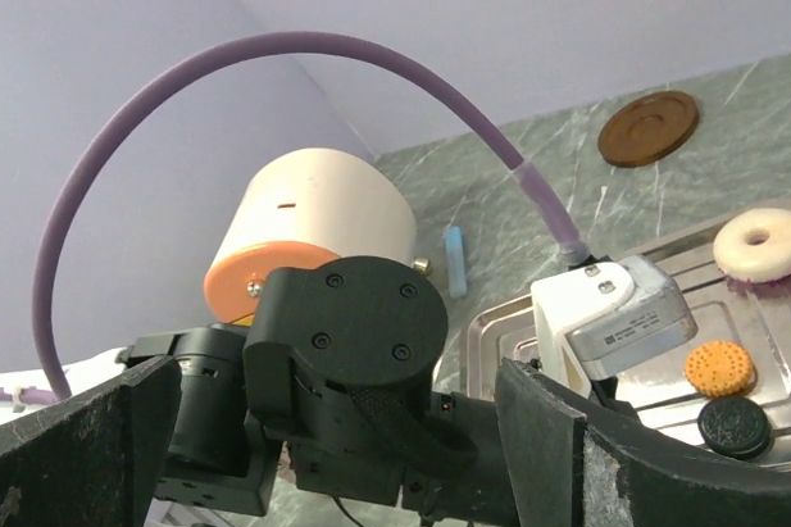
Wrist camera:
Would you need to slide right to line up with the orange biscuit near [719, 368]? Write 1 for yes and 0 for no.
1
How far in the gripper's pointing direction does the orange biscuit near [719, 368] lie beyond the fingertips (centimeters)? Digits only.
16.7
